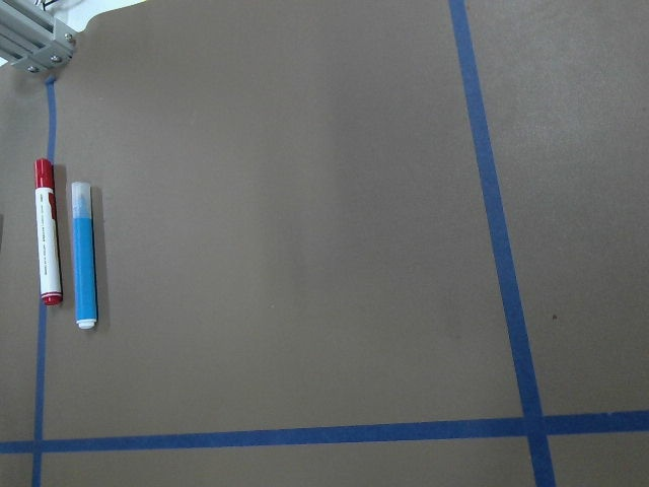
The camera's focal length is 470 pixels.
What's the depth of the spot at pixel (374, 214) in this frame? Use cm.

32.1 centimeters

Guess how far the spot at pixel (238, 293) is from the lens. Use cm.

35.1 centimeters

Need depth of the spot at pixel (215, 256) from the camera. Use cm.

36.6 centimeters

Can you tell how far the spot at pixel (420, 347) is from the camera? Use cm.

29.1 centimeters

